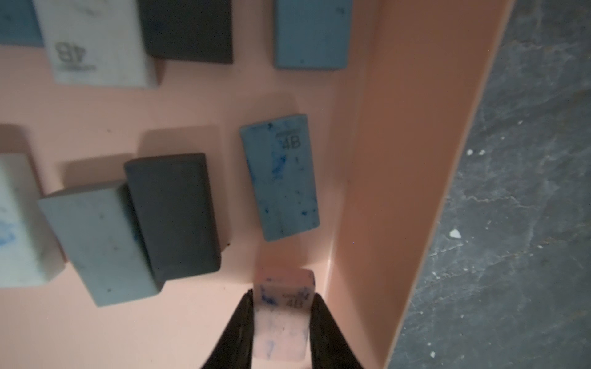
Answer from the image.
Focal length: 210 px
- To spot the dark grey eraser at (169, 181) near the end of an edge-to-edge sweep of the photo, should the sweep begin at the right or left edge?
= right
- For the dark grey eraser at (169, 181) to come early in a sideways sweep across the picture, which side should the sweep start on, right or left?
= left
- If each object's y is its pixel distance from the top edge of the image, which is nearer zero, the dark grey eraser at (169, 181) or the pink eraser at (284, 287)?
= the dark grey eraser
